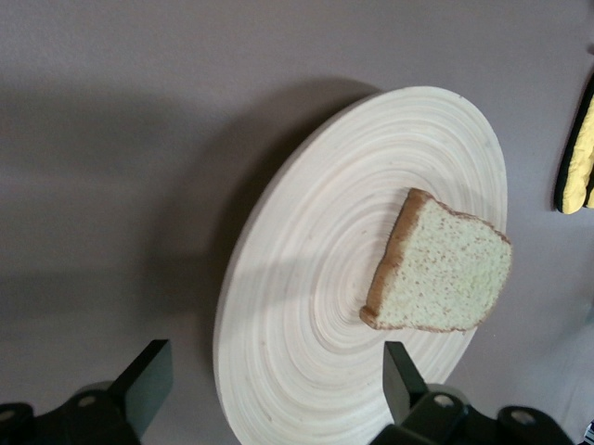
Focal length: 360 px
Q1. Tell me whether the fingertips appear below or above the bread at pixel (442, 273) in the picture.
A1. Below.

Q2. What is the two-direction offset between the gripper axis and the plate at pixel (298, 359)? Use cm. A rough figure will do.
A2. Right by 1cm; down by 4cm.

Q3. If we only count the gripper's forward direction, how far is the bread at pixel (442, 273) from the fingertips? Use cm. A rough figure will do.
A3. Approximately 15cm.

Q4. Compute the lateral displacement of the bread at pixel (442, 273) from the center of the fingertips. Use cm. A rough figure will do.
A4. Right by 13cm.

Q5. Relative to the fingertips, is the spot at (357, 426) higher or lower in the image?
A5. Lower.

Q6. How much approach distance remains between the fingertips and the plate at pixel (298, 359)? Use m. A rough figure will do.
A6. Approximately 0.09m.

